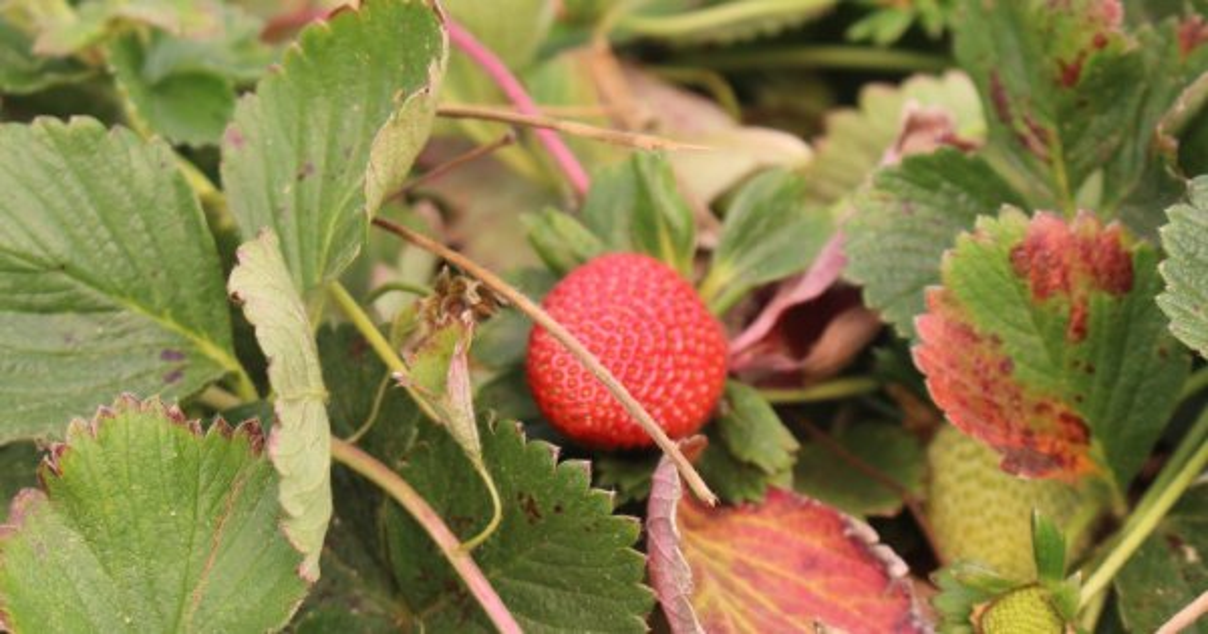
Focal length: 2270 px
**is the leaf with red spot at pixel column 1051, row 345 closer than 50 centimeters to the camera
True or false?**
true

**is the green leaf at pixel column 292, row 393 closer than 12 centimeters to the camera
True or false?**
false

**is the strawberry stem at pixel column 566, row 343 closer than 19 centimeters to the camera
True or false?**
false

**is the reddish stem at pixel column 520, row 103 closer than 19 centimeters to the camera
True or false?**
false

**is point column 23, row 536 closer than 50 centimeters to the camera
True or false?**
true

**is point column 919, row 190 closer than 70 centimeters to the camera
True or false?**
true

